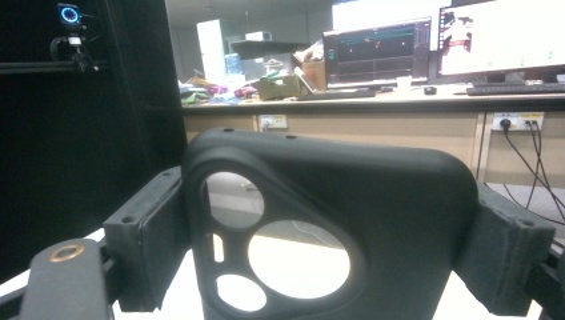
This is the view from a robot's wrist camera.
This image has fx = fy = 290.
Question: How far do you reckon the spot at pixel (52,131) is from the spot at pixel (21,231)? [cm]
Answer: 41.3

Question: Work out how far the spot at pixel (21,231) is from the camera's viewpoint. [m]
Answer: 1.127

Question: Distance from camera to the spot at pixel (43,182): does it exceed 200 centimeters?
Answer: Nope

